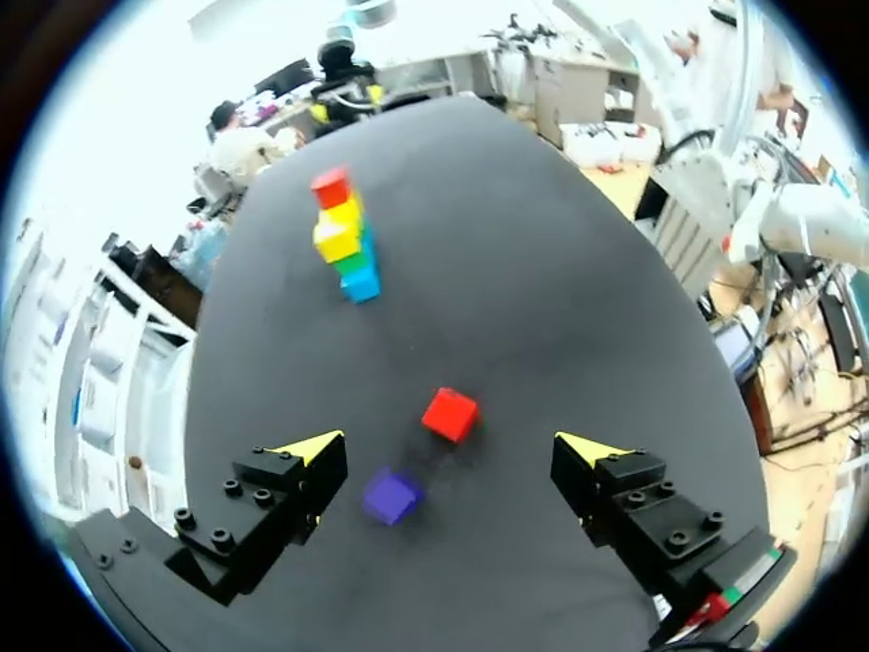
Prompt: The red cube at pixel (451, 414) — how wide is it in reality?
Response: 3.4 centimeters

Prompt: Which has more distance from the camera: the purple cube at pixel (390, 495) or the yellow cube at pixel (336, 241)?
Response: the yellow cube

